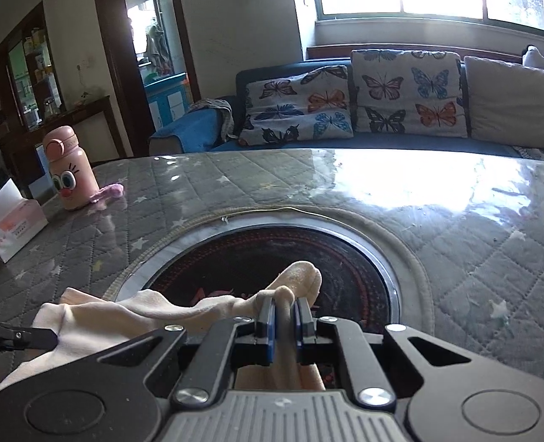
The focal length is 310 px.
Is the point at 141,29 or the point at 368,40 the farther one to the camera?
the point at 141,29

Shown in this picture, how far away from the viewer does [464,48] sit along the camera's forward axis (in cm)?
177.0

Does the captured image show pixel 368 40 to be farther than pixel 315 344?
Yes

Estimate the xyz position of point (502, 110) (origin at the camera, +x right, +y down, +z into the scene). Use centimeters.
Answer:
(120.3, -59.5, 123.8)

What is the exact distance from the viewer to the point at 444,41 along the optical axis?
181.7cm

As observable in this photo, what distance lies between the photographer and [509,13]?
1.533 meters

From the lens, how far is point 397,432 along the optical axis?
0.044m

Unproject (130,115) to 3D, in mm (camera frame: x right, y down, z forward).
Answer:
(-1267, -947, 2489)

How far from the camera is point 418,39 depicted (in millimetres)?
1889

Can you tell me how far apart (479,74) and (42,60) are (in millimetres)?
4073

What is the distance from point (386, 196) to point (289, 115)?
52.34 inches

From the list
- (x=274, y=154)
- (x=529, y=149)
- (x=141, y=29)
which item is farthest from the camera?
(x=141, y=29)

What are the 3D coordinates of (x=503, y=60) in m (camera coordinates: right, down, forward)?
(1.641, -1.174, 1.553)

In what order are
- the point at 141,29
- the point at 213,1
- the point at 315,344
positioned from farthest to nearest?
the point at 141,29 → the point at 213,1 → the point at 315,344

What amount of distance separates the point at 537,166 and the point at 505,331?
14.67 inches

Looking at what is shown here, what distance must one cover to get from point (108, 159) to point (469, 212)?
10.169 feet

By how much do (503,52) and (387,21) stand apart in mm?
966

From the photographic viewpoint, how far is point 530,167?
376 millimetres

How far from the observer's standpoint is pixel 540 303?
186mm

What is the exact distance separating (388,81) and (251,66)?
913mm

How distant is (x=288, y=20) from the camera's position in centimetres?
166.7

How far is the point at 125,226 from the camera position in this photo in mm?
414

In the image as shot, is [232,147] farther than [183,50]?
No
